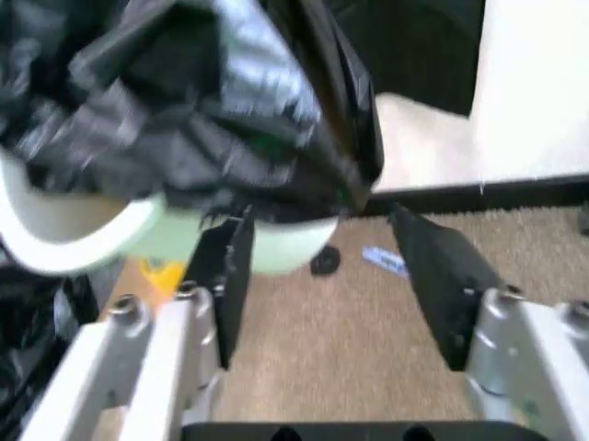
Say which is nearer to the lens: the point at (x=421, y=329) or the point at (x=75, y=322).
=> The point at (x=421, y=329).
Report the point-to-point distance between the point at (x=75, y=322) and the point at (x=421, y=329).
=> Around 71.8 cm.
